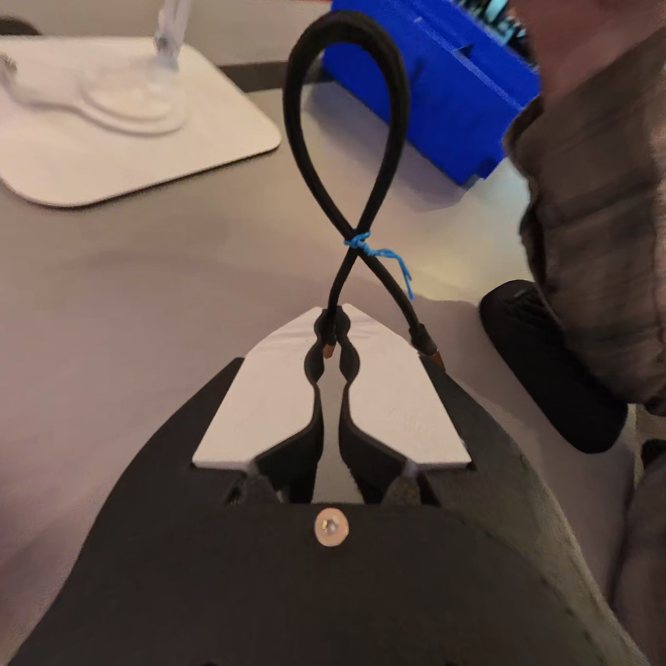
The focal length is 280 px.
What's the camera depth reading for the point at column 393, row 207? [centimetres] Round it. About 32 cm.
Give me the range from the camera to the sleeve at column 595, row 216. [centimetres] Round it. About 20 cm.
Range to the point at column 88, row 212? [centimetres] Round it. About 19 cm.
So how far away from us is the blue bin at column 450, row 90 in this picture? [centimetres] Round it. About 33 cm.
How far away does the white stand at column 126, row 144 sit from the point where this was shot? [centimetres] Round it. About 22 cm.
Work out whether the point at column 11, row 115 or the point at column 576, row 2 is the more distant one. The point at column 11, row 115.
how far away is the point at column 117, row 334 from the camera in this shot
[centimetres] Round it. About 17 cm.
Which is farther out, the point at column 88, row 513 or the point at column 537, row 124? The point at column 537, row 124.
